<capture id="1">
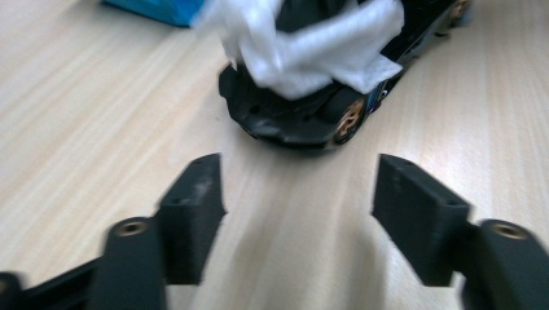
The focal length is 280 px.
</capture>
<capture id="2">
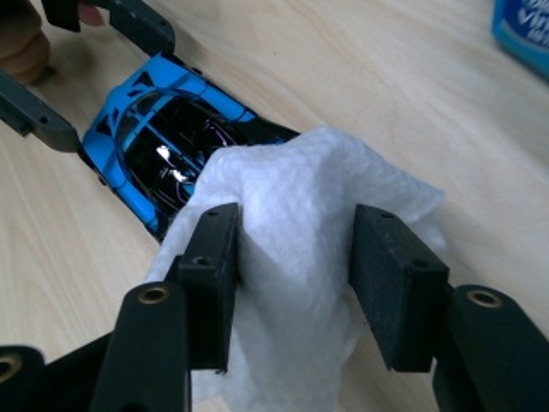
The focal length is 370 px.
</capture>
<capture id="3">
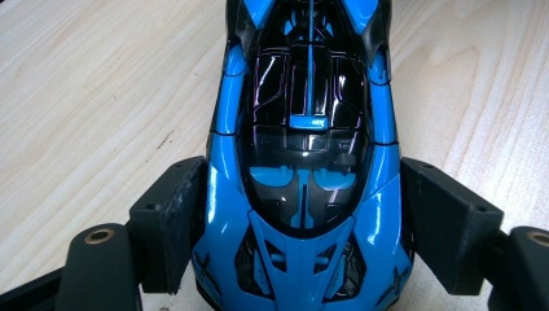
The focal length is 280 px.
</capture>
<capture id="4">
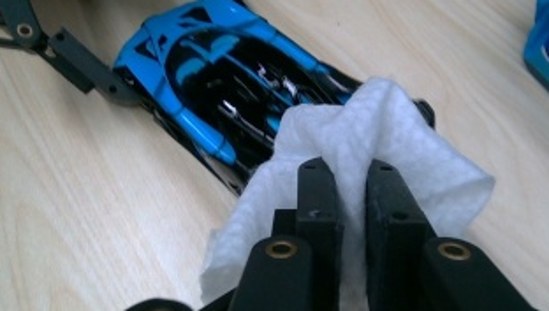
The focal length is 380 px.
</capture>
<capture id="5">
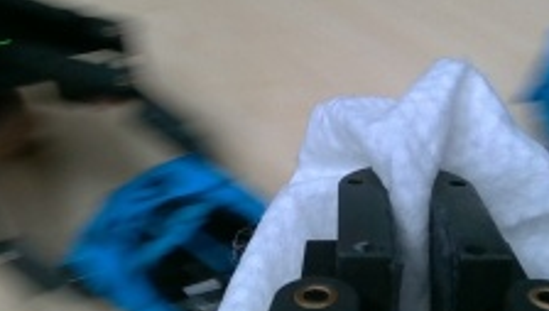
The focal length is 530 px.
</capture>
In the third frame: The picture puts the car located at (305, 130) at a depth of 7.8 centimetres.
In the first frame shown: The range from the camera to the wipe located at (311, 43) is 9.5 centimetres.
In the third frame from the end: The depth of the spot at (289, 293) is 7.1 centimetres.
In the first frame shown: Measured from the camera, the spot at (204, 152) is 14.3 centimetres away.
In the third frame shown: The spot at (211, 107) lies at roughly 15.2 centimetres from the camera.
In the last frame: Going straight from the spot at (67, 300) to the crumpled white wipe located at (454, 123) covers 19.4 centimetres.
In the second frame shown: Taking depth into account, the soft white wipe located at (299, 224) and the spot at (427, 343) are 3.5 centimetres apart.
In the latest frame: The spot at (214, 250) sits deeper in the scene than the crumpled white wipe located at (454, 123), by 10.9 centimetres.
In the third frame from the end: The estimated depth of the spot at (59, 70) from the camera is 19.5 centimetres.
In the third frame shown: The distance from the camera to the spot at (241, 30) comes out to 8.7 centimetres.
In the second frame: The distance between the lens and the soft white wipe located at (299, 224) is 8.5 centimetres.
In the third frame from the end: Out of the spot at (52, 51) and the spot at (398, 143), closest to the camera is the spot at (398, 143).
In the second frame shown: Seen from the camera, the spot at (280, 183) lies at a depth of 8.7 centimetres.
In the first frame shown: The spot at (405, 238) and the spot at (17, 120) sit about 21.7 centimetres from each other.
